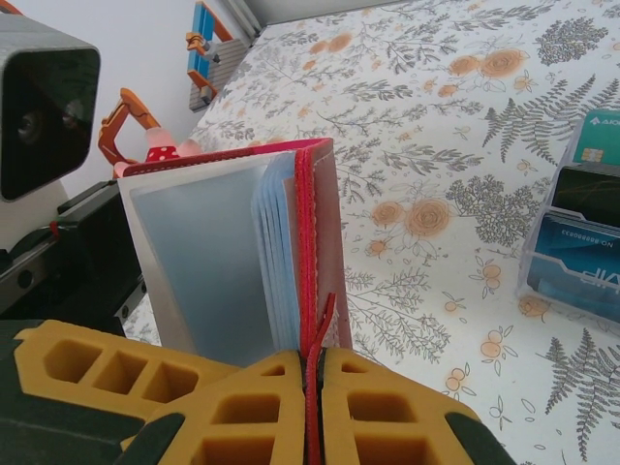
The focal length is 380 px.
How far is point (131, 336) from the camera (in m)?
0.49
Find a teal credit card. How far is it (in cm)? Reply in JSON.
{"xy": [599, 138], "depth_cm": 24.8}
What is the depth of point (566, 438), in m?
0.23
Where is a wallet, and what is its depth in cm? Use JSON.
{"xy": [235, 228], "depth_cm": 11.2}
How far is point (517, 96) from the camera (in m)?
0.37
